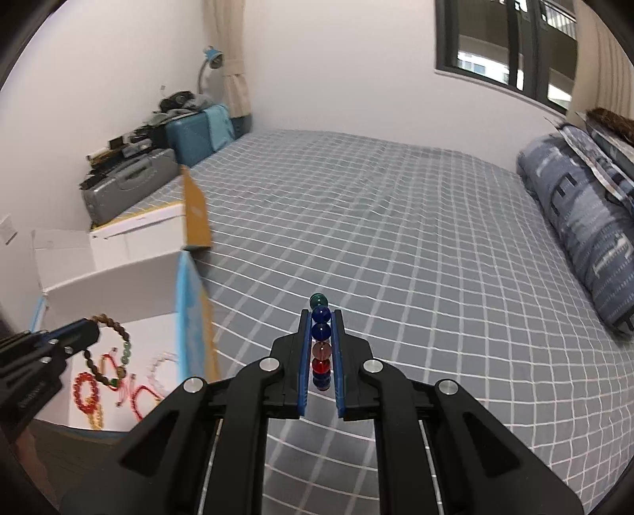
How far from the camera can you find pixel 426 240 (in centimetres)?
53.8

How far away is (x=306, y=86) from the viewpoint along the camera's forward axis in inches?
38.71

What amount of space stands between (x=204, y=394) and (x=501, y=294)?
0.513 meters

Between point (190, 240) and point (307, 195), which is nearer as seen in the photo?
point (190, 240)

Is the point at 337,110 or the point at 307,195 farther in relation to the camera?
the point at 337,110

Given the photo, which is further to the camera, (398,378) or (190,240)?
(190,240)

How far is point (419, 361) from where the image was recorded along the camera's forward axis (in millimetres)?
297

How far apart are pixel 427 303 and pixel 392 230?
0.230 m

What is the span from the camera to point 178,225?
0.478m

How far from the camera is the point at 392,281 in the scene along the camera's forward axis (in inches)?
16.81

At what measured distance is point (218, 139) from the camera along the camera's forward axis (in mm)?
1057

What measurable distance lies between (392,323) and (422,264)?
17.3 centimetres

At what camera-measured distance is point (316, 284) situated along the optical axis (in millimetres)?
419

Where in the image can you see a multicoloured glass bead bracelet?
[320,345]

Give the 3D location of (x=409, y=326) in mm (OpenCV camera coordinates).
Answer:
(130, 104, 347)

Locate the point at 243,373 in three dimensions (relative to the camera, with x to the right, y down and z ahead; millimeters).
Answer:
(-27, 39, 72)

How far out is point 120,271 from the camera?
263 mm

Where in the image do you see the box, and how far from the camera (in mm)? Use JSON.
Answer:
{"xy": [119, 285], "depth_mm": 274}

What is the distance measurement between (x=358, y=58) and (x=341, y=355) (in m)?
1.204
